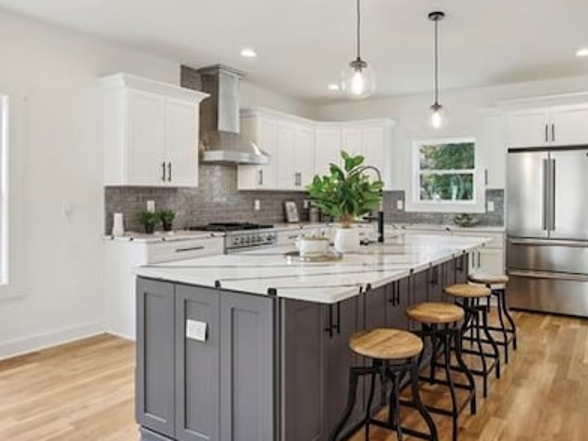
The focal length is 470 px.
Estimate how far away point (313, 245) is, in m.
2.709
